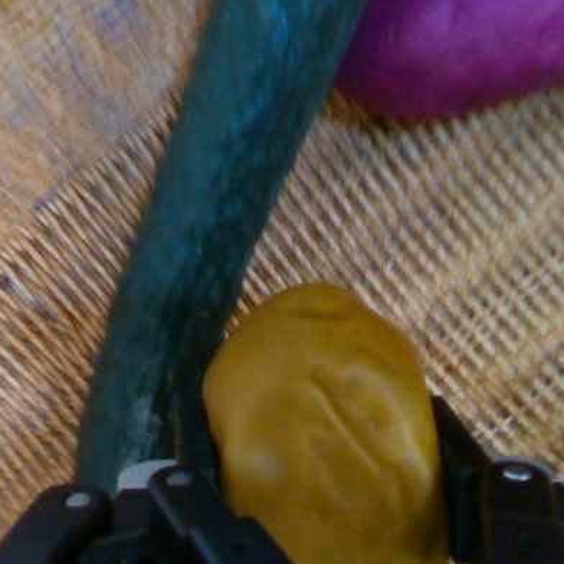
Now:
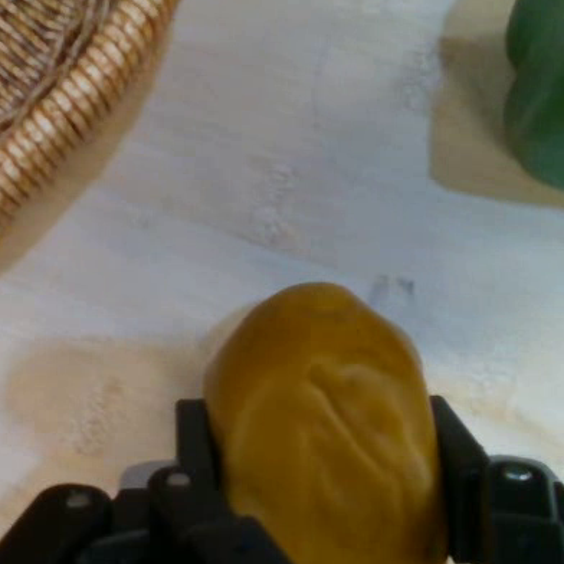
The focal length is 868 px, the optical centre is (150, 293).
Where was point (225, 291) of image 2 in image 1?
out of view
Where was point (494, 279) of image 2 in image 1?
out of view
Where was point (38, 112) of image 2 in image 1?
out of view
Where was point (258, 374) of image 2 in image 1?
moved
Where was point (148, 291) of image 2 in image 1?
out of view
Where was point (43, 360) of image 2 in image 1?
out of view
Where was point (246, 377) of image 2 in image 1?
moved
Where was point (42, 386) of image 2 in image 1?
out of view
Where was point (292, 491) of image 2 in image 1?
moved
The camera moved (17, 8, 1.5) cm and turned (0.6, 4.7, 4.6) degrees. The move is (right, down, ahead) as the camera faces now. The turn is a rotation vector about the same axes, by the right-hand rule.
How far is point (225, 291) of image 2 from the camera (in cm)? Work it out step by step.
Match in image 1: out of view, so can't triangulate
Depth ≈ 25.5 cm
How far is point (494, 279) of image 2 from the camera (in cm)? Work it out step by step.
Match in image 1: out of view, so can't triangulate
Depth ≈ 24.4 cm
